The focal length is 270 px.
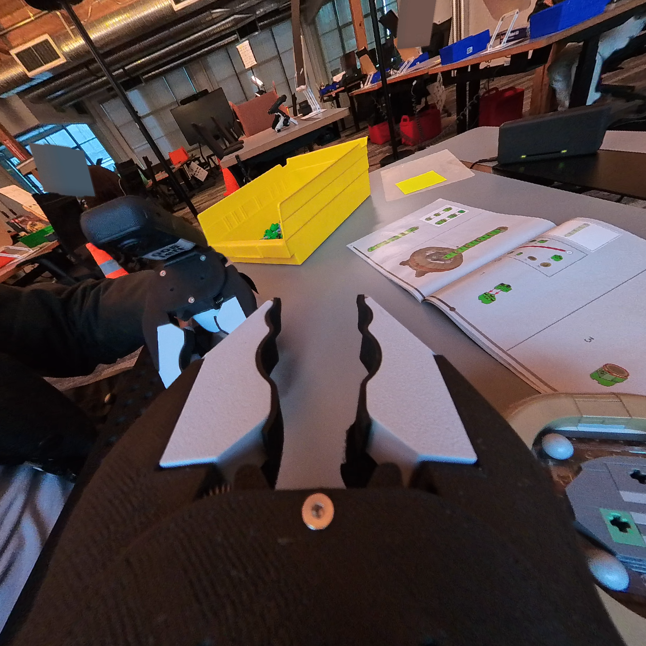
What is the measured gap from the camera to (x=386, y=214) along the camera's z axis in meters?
0.475

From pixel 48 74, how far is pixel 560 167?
738.5 centimetres

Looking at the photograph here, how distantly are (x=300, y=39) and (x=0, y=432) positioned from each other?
7.354 feet

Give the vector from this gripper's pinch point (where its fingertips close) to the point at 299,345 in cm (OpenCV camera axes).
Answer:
(-2.4, 3.7, 14.4)

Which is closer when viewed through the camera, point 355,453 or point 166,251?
point 355,453

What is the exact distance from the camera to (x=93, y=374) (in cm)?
49.0

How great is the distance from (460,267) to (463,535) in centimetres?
29.2

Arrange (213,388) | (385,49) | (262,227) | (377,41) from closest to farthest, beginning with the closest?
(213,388) → (262,227) → (377,41) → (385,49)

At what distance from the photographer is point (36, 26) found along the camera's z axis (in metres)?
4.209

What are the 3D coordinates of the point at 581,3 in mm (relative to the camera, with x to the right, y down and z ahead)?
(1330, -1643, 1394)

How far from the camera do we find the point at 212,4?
458.5 centimetres

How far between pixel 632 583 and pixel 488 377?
0.124 m

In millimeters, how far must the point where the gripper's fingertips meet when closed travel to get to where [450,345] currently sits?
141

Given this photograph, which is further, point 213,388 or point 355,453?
point 355,453

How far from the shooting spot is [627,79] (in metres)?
2.664

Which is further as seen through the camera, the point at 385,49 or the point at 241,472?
the point at 385,49

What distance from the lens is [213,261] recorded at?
0.830 feet

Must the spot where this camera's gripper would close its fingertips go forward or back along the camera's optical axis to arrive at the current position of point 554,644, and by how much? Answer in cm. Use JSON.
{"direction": "back", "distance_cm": 11.6}

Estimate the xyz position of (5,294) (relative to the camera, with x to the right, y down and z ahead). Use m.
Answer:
(-0.392, -0.035, 0.335)

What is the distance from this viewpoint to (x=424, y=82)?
2.625 m

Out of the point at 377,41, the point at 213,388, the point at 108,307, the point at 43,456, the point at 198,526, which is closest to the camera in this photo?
the point at 198,526

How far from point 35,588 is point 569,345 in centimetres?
39.8

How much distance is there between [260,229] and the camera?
58.9 centimetres

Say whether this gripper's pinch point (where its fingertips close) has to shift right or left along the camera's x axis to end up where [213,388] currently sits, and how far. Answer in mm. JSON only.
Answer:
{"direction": "left", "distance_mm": 31}

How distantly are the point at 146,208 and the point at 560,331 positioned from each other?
0.312 metres

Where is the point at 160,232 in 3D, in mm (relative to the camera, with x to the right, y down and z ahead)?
(-116, -64, 193)

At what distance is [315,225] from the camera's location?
1.453ft
